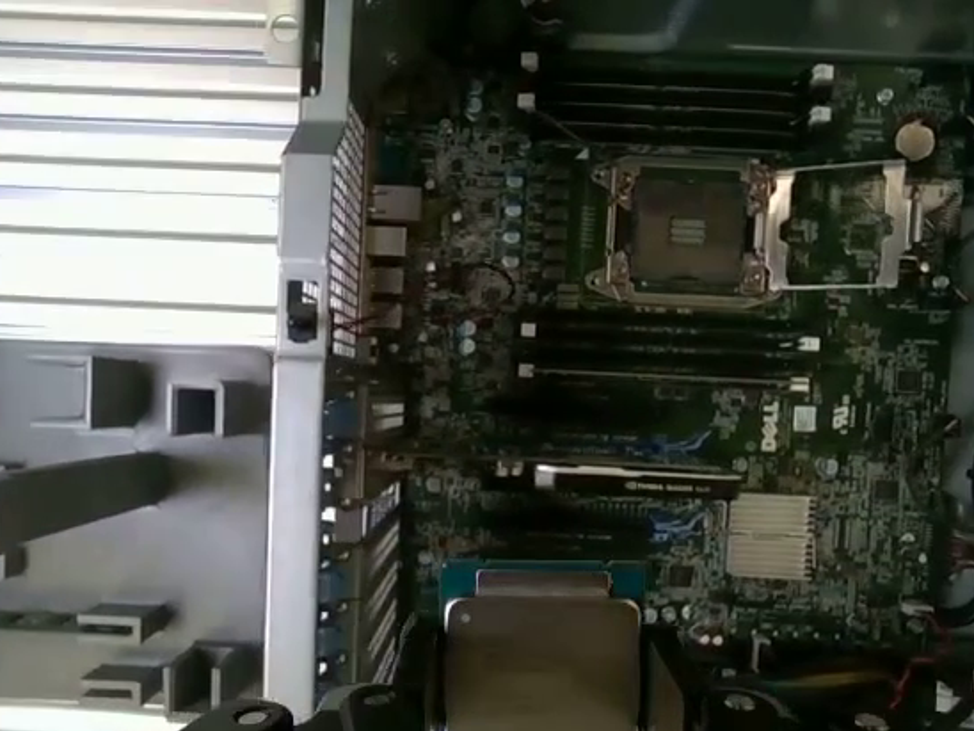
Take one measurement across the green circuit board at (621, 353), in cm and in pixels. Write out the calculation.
Real span ≈ 29.8 cm
Edge pixels: (384, 353), (948, 353)
Span in pixels = 948 − 384 = 564 px
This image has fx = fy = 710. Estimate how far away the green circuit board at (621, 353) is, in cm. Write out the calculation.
Depth = focal length × real span ÷ span in pixels = 710 × 29.8 ÷ 564 = 37.5 cm
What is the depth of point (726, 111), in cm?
36.2
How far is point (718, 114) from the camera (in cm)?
36.2
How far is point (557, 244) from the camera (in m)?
0.365
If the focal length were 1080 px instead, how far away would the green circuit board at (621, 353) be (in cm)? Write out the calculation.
Depth = focal length × real span ÷ span in pixels = 1080 × 29.8 ÷ 564 = 57.1 cm
